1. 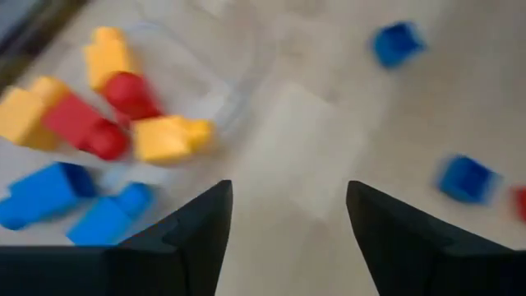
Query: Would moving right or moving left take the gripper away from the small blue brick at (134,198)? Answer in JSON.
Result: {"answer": "right"}
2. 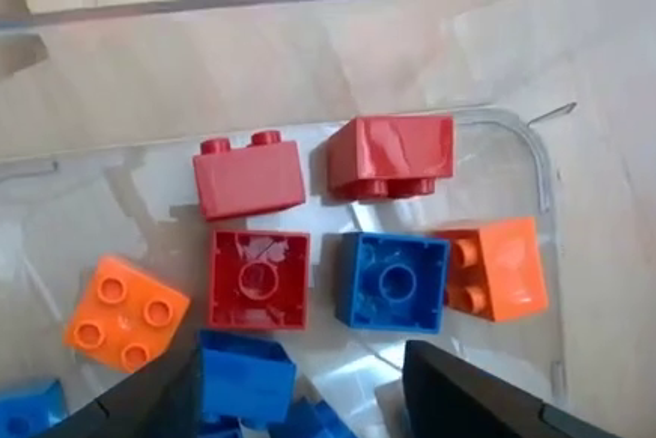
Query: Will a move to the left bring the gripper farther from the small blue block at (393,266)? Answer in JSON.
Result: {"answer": true}
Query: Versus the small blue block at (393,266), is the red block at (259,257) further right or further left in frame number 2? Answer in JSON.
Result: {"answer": "left"}
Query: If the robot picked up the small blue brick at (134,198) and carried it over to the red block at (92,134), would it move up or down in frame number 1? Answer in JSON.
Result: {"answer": "up"}
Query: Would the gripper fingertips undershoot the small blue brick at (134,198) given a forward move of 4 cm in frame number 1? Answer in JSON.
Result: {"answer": true}
